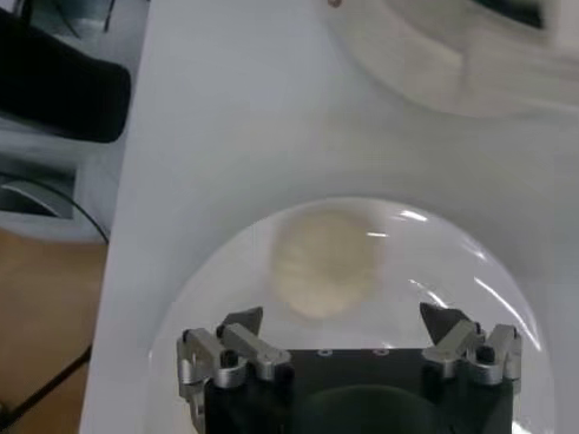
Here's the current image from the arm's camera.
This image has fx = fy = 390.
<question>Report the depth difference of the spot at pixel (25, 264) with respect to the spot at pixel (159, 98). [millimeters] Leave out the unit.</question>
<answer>724</answer>
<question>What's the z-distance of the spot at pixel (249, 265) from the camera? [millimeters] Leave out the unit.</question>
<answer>299</answer>
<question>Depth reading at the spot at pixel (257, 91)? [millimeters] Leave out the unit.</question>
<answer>333</answer>
